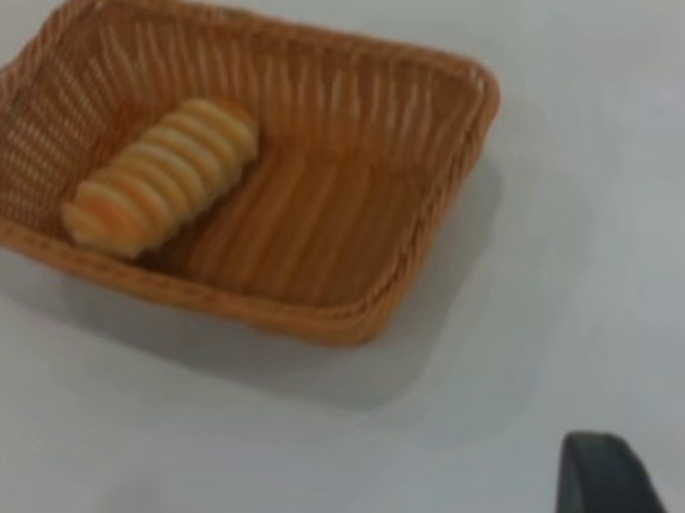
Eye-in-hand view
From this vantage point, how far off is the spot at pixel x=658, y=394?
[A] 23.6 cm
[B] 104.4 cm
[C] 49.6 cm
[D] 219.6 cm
[C] 49.6 cm

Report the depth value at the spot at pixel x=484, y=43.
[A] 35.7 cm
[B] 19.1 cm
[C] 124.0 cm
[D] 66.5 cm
[D] 66.5 cm

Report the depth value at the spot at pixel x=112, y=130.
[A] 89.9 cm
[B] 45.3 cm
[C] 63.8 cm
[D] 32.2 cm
[C] 63.8 cm

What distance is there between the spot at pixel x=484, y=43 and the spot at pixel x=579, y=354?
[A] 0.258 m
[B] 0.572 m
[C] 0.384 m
[A] 0.258 m

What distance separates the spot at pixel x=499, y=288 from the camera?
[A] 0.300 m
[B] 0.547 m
[B] 0.547 m

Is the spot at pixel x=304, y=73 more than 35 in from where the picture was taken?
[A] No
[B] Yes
[A] No

